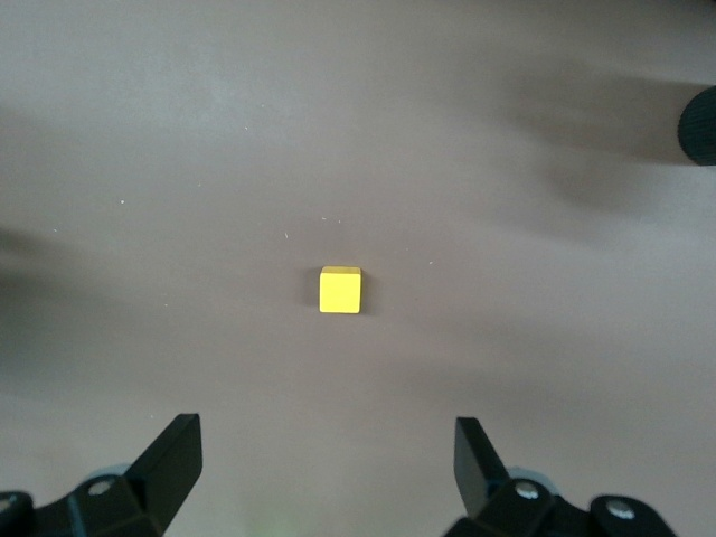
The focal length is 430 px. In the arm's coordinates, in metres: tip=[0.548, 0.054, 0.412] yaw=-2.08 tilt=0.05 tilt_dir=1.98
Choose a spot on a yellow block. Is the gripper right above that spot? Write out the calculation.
Yellow block: at (339, 280)
Spot straight below the gripper: (358, 269)
Error right in the picture ≈ -0.023 m
Error up in the picture ≈ -0.010 m
Picture right, in the arm's axes = (cos(yaw), sin(yaw)) = (cos(-2.08), sin(-2.08)) = (-0.487, -0.873)
Picture up, in the arm's axes = (-sin(yaw), cos(yaw)) = (0.873, -0.487)
Move = error right × picture right + error up × picture up = -0.023 × (-0.487, -0.873) + (-0.010) × (0.873, -0.487) = (0.002, 0.025) m
Goal = tip + move = (0.548, 0.054) + (0.002, 0.025) = (0.550, 0.079) m
Length of the move = √(0.002² + 0.025²) = 0.025 m
Lined up (within 0.02 m)? 0.025 ≥ 0.02, so no
